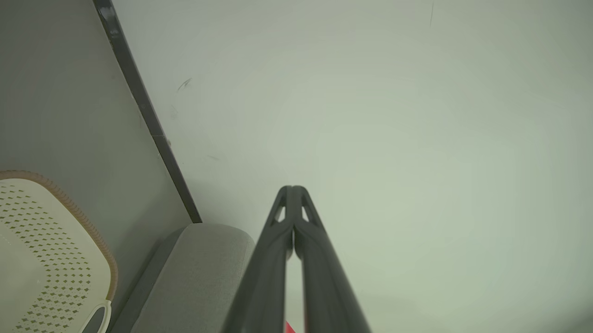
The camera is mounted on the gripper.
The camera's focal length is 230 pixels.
**What's the depth to pixel (544, 211)?
[a] 0.409 m [b] 0.840 m [c] 0.199 m**
[b]

**Which is closer: pixel (364, 140), pixel (285, 68)?
[a] pixel (285, 68) [b] pixel (364, 140)**
[a]

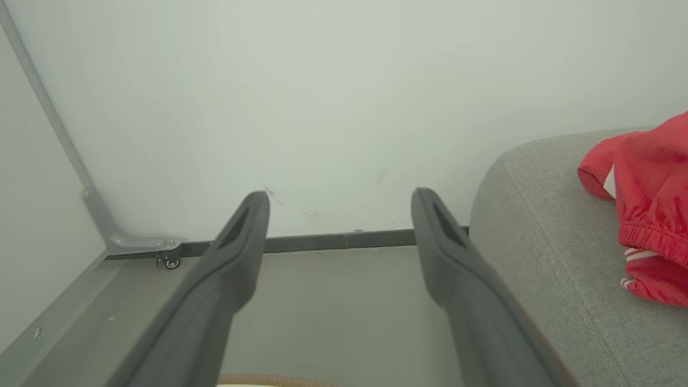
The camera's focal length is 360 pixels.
**What's the depth to pixel (573, 139)?
[a] 0.507 m [b] 0.294 m**
[a]

**Which is closer: pixel (162, 357), pixel (84, 253)?
[a] pixel (84, 253) [b] pixel (162, 357)**
[b]

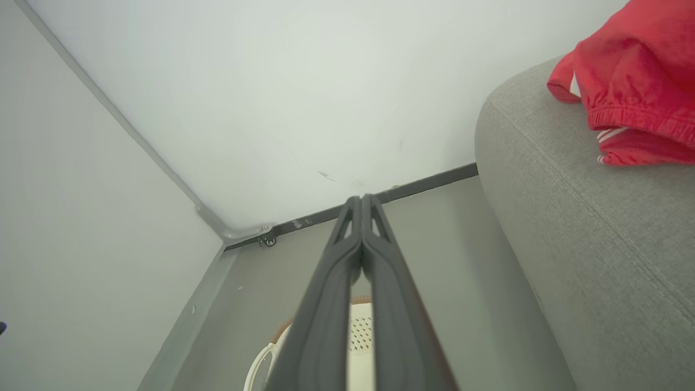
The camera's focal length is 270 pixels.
**What's the depth to pixel (265, 200)?
[a] 1.002 m [b] 2.137 m**
[a]

